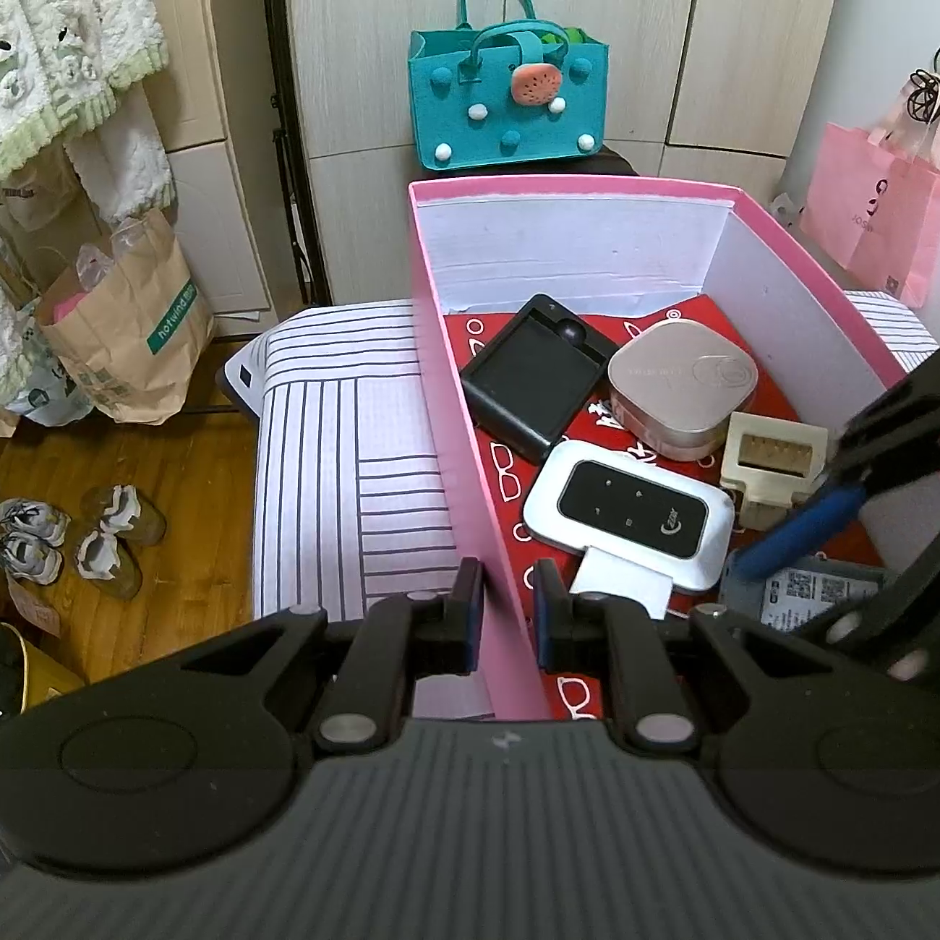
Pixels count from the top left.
Input: In a swap of the white pocket router and the grey hard drive, is the grey hard drive's trip across the image toward the left or right?
Output: left
Input: In a horizontally flipped copy of this photo, which side would the grey hard drive be on compared with the white pocket router, left or right?
Output: left
